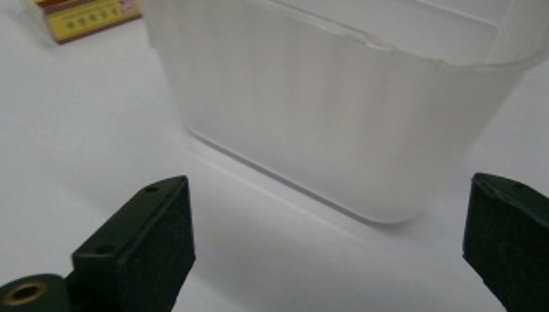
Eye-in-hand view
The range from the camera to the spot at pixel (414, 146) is 116 millimetres.
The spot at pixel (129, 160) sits 189 millimetres from the camera.
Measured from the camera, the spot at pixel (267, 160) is 171 millimetres away.
